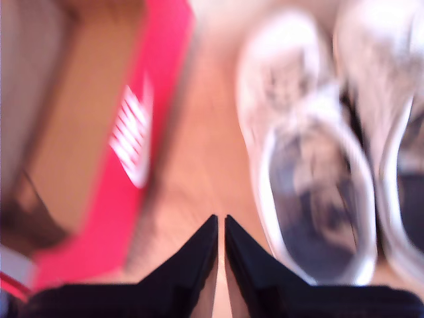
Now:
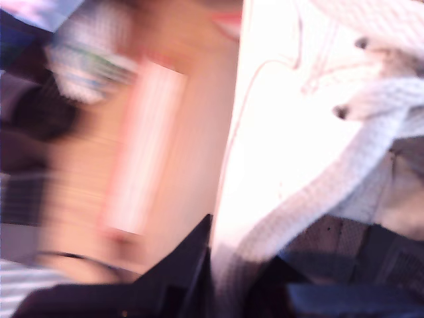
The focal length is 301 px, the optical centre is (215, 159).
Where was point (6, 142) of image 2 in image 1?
out of view
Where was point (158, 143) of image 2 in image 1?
out of view
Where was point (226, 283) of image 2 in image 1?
moved
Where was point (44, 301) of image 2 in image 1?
on the gripper
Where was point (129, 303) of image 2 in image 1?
on the gripper
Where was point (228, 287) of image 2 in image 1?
moved
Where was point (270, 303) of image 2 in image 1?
on the gripper
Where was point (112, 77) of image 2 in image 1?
out of view
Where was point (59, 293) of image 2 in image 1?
on the gripper
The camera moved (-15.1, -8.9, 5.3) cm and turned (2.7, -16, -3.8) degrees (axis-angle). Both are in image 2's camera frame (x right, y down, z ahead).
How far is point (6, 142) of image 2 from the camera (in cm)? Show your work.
Match in image 1: out of view, so can't triangulate
Depth ≈ 72.6 cm
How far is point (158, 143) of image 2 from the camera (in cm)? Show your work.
Match in image 1: out of view, so can't triangulate
Depth ≈ 50.8 cm
